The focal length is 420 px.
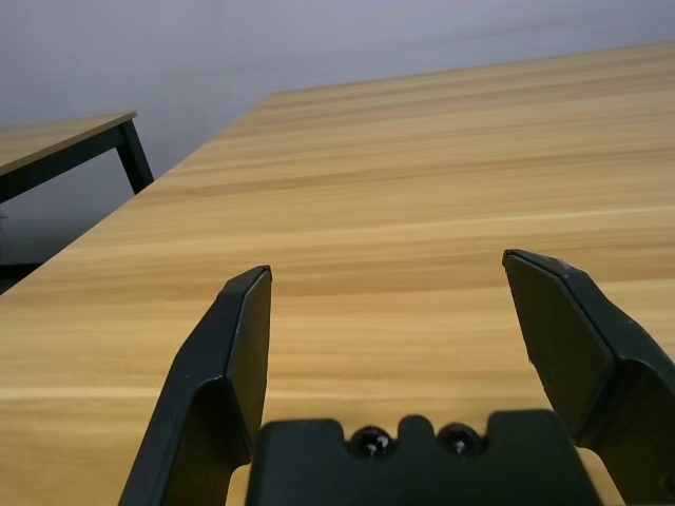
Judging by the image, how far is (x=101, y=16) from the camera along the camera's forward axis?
97.5 centimetres

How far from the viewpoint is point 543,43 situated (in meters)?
0.84

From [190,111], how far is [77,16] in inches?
12.80

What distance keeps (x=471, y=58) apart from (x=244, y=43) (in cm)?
50.8

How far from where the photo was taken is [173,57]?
994 millimetres

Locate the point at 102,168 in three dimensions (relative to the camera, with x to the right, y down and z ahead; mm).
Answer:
(-689, -257, 1217)

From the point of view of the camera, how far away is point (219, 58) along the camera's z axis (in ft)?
3.20

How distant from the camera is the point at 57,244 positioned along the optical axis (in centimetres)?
139.0

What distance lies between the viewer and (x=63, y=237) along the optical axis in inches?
54.03

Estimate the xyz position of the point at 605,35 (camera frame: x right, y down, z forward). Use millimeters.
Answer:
(527, -432, 811)

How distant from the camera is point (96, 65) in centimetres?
104.0

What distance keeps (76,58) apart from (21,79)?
189mm

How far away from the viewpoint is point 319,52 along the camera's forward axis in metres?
0.93

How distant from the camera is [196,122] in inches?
42.15

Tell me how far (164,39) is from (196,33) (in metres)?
0.09

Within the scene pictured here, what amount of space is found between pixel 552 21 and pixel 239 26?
25.81 inches

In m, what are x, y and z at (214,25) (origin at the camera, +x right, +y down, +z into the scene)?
(-0.279, -0.522, 0.941)

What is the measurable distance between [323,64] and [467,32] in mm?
314
